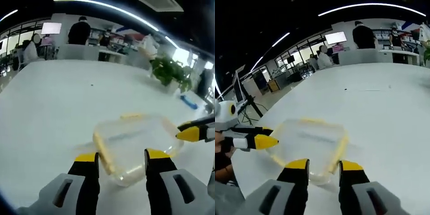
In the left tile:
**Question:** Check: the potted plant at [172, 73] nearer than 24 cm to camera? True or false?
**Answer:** False.

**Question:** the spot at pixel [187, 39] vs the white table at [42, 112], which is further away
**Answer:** The spot at pixel [187, 39].

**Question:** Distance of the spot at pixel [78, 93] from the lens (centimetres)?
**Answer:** About 36.3 cm.

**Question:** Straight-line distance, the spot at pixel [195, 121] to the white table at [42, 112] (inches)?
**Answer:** About 16.5 in.

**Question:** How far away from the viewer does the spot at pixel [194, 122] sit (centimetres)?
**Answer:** About 15.3 cm.

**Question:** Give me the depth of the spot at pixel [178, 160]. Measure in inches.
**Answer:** About 7.0 in.

